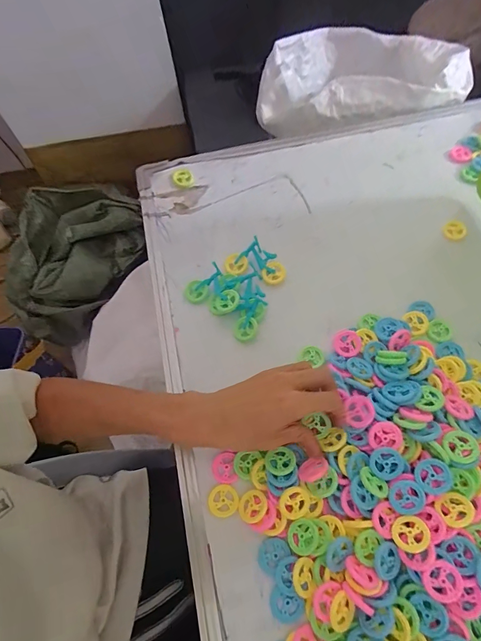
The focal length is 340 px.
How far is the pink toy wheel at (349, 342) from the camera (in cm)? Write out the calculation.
Edge pixels: (332, 344), (362, 344)
Actual size ≈ 3.3 cm
Size in pixels = 362 − 332 = 30 px
Distance from the camera = focal length × actual size / size in pixels = 340 × 3.3 / 30 = 37.4 cm
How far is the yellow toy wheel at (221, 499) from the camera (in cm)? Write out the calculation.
Edge pixels: (223, 483), (223, 518)
Actual size ≈ 3.4 cm
Size in pixels = 518 − 483 = 35 px
Distance from the camera = focal length × actual size / size in pixels = 340 × 3.4 / 35 = 33.0 cm
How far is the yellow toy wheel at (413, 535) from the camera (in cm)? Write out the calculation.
Edge pixels: (391, 535), (430, 535)
Actual size ≈ 3.3 cm
Size in pixels = 430 − 391 = 39 px
Distance from the camera = focal length × actual size / size in pixels = 340 × 3.3 / 39 = 28.8 cm
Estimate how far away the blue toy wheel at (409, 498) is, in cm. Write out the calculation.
Edge pixels: (388, 497), (426, 497)
Actual size ≈ 3.3 cm
Size in pixels = 426 − 388 = 38 px
Distance from the camera = focal length × actual size / size in pixels = 340 × 3.3 / 38 = 29.5 cm
